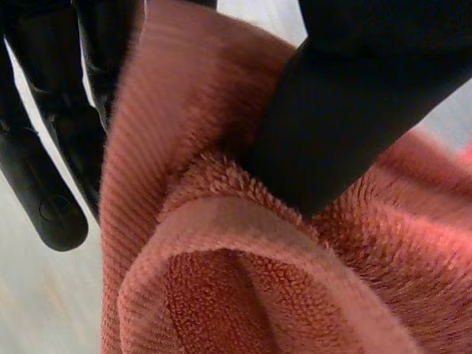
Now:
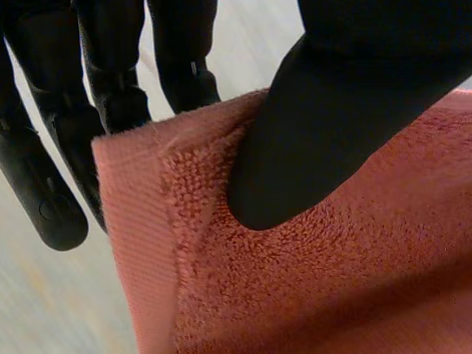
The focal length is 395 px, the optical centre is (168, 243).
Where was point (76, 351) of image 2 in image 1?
out of view
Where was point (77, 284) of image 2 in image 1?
out of view
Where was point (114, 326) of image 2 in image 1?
out of view
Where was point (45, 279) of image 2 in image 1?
out of view
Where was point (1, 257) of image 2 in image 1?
out of view
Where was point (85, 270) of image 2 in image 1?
out of view
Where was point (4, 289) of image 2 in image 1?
out of view
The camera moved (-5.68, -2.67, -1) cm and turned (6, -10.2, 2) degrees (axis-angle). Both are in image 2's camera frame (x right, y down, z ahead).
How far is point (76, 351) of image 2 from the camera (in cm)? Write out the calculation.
Same point in image 1: out of view, so can't triangulate
Depth: about 51.4 cm
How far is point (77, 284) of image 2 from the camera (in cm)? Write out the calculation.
Same point in image 1: out of view, so can't triangulate
Depth: about 53.3 cm
